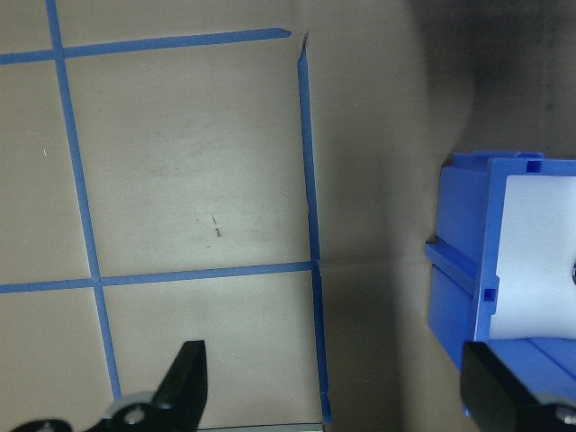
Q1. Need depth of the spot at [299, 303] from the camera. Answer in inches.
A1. about 18.1in

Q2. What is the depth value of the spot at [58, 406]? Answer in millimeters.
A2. about 487mm

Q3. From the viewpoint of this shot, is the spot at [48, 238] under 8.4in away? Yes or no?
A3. no

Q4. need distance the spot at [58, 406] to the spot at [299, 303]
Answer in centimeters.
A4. about 31.0cm

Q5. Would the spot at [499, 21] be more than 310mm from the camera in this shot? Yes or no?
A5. yes

